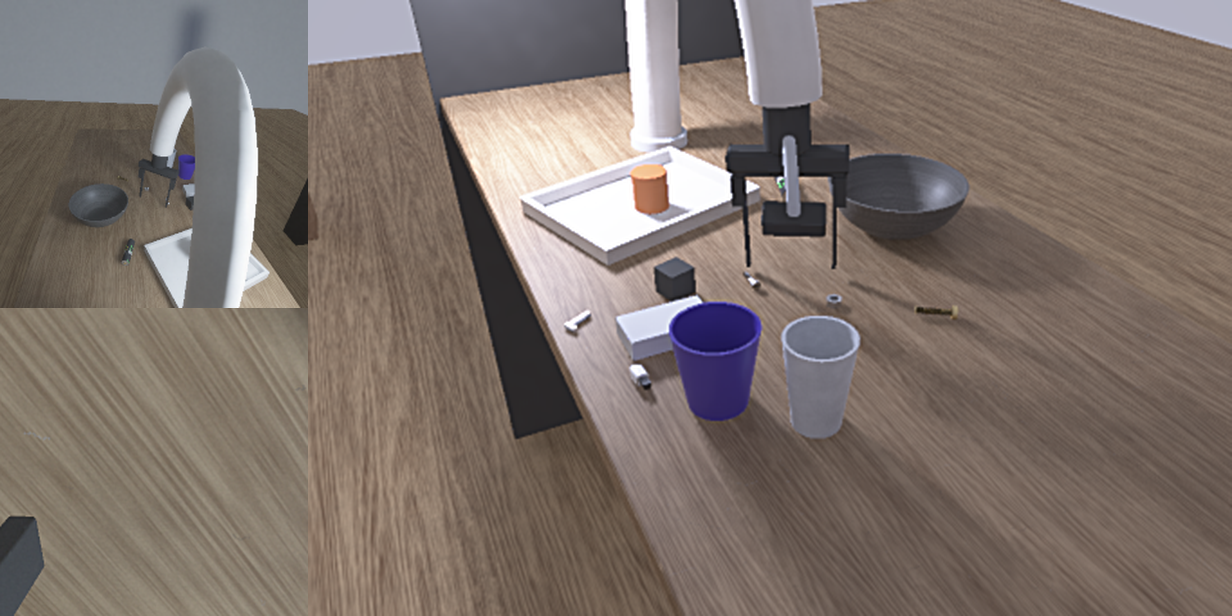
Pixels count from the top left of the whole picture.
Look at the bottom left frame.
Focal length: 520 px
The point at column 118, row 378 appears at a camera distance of 98 mm.
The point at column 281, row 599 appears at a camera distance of 112 mm.
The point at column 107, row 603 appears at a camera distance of 123 mm.
